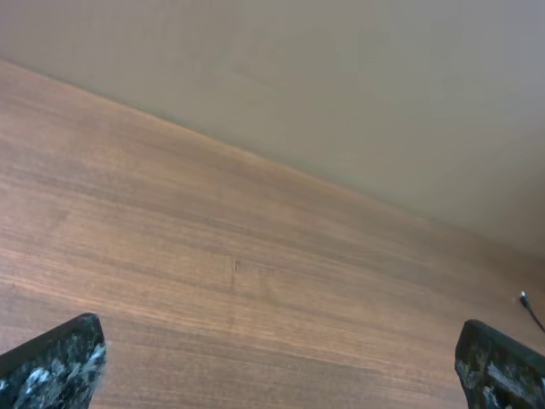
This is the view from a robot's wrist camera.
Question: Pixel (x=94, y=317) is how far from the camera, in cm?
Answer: ~9.2 cm

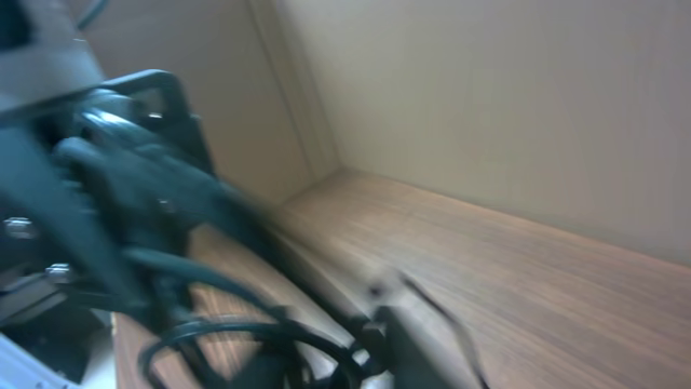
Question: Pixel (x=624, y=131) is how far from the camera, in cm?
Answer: ~49.8 cm

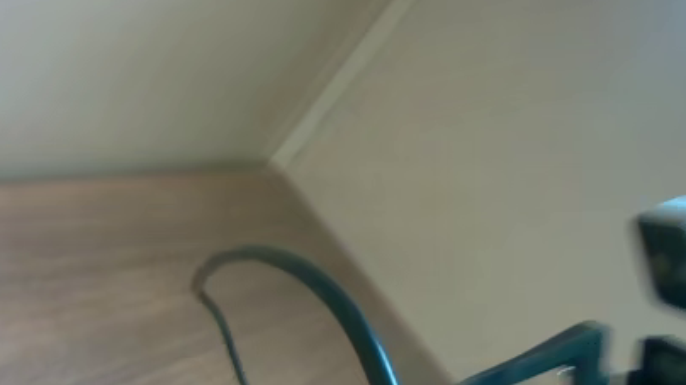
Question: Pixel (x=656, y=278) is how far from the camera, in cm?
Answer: ~20.7 cm

